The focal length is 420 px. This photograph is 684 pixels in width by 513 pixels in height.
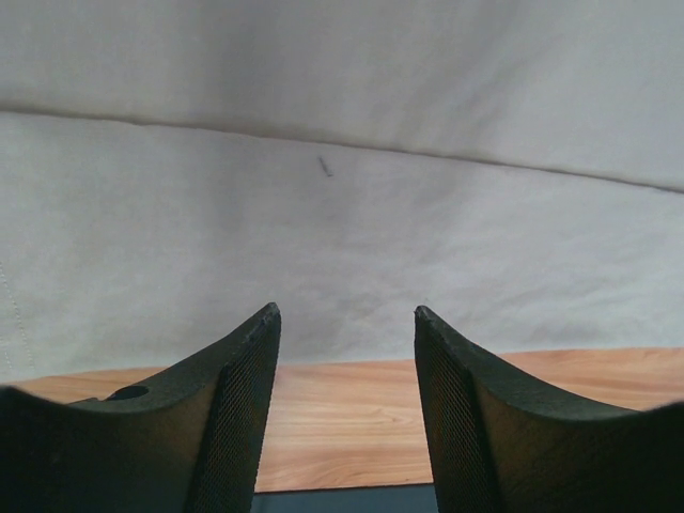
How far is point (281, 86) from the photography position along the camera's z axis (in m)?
0.148

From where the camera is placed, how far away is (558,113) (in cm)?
18.1

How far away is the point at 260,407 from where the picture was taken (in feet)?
0.382

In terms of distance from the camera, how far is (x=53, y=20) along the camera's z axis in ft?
0.404

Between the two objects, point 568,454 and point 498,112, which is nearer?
point 568,454

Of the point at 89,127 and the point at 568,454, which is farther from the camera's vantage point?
the point at 89,127

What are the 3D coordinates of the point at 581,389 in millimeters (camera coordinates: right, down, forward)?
(177, 99, 315)

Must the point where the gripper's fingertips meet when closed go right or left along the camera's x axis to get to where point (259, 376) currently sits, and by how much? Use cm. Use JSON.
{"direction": "left", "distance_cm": 2.4}

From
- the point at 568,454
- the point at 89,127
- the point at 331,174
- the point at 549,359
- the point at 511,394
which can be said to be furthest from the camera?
the point at 549,359

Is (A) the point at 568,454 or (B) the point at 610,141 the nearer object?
(A) the point at 568,454

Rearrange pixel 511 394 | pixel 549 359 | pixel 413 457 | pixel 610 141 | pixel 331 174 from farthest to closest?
1. pixel 413 457
2. pixel 549 359
3. pixel 610 141
4. pixel 331 174
5. pixel 511 394

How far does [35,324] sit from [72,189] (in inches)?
2.68

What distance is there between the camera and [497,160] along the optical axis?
0.614ft

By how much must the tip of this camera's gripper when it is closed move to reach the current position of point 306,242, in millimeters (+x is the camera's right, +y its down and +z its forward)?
(-18, -28, 37)

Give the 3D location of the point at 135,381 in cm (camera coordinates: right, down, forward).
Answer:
(-10.7, 6.1, 20.7)

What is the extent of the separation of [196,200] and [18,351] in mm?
108

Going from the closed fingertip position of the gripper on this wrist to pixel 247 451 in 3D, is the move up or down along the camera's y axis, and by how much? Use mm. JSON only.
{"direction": "down", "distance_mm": 27}

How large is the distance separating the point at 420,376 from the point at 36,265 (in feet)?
0.503

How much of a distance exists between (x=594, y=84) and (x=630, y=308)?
164mm

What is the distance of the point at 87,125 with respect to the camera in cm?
14.0

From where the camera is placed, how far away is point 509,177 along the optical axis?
0.192 metres

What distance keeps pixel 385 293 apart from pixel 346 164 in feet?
0.242

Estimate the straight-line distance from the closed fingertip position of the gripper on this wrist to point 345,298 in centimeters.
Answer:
6.0

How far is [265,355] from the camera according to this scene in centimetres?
12.2

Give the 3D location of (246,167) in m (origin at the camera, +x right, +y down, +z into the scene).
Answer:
(-0.040, -0.036, 0.161)

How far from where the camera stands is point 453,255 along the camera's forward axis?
21.1 centimetres

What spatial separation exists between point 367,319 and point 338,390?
0.056 meters
